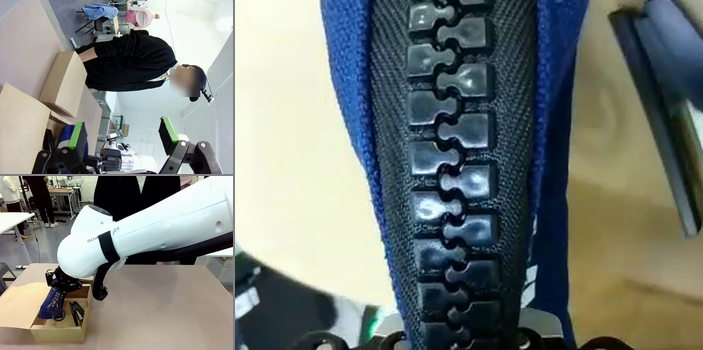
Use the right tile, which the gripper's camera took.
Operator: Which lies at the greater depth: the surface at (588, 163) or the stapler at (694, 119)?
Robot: the surface at (588, 163)
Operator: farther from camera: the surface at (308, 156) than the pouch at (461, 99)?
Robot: yes
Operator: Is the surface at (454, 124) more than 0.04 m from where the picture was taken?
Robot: yes
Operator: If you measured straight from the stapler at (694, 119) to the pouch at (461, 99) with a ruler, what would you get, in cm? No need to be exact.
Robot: 19 cm
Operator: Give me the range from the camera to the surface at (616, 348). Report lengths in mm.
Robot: 103 mm
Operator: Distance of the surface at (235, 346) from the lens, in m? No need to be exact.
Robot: 1.75 m
